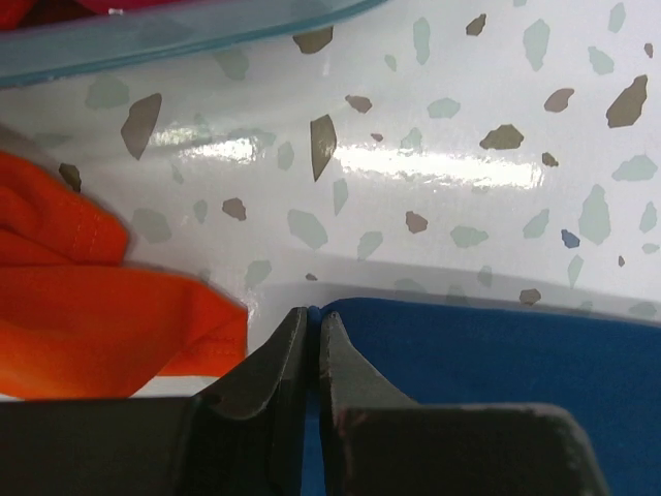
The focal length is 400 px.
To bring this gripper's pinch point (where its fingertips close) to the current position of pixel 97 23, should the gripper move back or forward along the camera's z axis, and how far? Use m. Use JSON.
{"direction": "back", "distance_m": 0.060}

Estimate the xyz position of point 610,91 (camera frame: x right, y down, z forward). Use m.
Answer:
(0.119, -0.070, 0.174)

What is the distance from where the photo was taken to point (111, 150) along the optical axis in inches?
6.43

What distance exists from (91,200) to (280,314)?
0.092 meters

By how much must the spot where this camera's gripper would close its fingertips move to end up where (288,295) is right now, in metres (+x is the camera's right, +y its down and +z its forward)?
(-0.013, -0.005, 0.031)

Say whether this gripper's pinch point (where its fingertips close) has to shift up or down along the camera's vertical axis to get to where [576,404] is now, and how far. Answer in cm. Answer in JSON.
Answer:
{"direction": "down", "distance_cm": 5.0}

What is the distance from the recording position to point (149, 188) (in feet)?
0.548

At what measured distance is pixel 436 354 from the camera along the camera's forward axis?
18.3cm

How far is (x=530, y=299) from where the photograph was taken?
0.187 m

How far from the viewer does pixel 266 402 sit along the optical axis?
6.9 centimetres

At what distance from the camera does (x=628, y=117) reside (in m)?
0.176

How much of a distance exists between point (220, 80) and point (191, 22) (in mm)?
79

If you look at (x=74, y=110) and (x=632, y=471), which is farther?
(x=632, y=471)

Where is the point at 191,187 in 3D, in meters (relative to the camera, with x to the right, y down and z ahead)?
(-0.061, -0.027, 0.168)

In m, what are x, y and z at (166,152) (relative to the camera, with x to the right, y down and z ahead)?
(-0.070, -0.041, 0.165)

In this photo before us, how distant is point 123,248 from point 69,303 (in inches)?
1.57

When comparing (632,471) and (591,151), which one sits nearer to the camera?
(591,151)

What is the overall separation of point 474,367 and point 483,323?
0.84 inches

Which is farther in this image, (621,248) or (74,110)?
(621,248)

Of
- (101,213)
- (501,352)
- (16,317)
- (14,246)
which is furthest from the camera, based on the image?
(501,352)

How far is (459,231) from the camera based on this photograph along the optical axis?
0.589 feet

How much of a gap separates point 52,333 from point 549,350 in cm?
19.7

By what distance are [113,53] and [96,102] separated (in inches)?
3.49

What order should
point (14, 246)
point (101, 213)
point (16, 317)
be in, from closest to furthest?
point (16, 317) → point (14, 246) → point (101, 213)

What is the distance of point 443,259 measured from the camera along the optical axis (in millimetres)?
181

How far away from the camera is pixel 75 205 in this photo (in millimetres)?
154

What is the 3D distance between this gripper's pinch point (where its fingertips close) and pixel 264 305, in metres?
0.039
